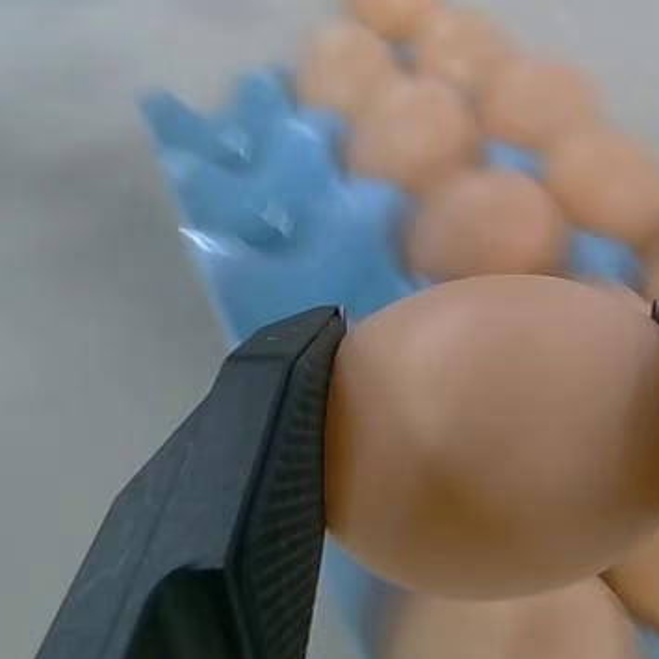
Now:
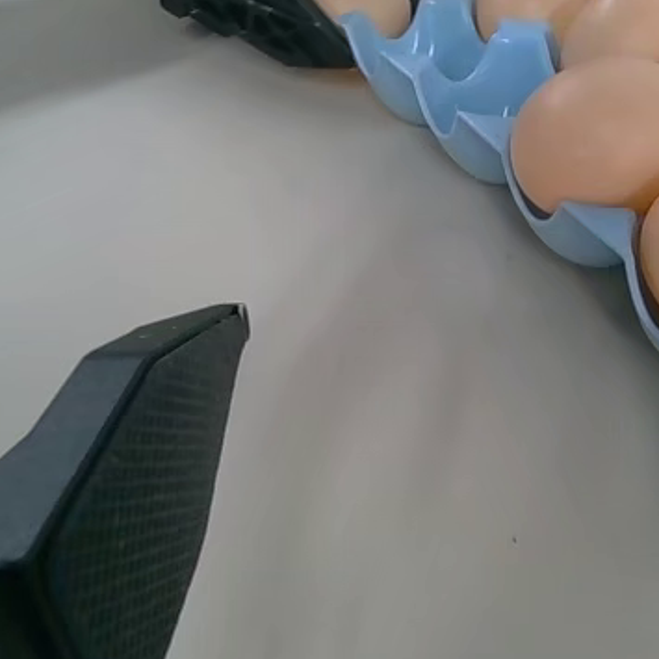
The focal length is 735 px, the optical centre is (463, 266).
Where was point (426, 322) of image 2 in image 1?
[147, 446]
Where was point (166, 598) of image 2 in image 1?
on the gripper
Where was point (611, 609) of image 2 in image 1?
out of view
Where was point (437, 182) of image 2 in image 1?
hidden
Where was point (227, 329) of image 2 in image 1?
on the gripper
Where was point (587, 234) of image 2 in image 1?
hidden
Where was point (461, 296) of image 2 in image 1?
hidden
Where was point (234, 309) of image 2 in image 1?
on the gripper
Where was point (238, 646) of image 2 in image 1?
out of view
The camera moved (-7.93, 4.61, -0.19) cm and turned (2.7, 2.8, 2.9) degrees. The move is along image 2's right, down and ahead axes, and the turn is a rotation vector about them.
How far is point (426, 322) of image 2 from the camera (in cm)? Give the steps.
In image 1: (147, 446)
Lens distortion: small
Corrected for the turn = (147, 446) rotated by (-2.7, -2.8, -2.9) degrees = (110, 505)
Shift in x = 110 - 426 = -316 px
Pixels from centre = 110 - 463 = -353 px
Depth = (focal length * move right - pixels from centre * move ahead) / shift = (735 * (-7.93) - (-353) * (-0.19)) / (-316) = (-5828.55 - 67.07) / (-316) = -5895.62 / (-316) = 18.7 cm
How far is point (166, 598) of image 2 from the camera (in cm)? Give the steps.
In image 1: it moves with the camera, so can't triangulate
Depth ~ 7.4 cm
